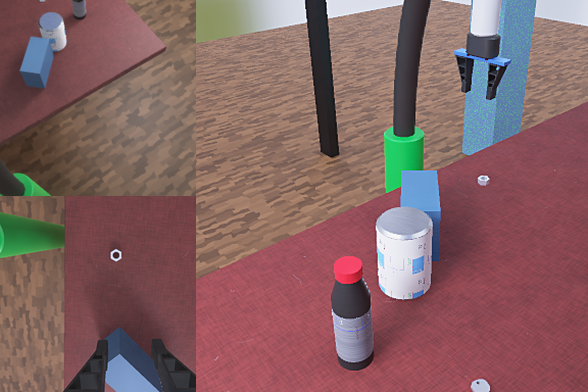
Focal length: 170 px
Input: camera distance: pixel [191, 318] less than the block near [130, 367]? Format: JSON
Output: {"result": false}
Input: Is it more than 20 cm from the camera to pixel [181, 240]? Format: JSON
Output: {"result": true}
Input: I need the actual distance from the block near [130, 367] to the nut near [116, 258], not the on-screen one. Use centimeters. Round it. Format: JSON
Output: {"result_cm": 19}
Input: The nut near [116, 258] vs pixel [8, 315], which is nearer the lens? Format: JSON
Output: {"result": "nut near [116, 258]"}
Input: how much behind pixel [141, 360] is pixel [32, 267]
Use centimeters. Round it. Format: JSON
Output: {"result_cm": 77}
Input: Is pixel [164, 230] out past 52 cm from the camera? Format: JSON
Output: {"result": false}
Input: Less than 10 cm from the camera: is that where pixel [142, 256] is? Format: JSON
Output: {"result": false}
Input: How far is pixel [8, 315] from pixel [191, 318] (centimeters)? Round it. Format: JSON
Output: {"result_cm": 120}
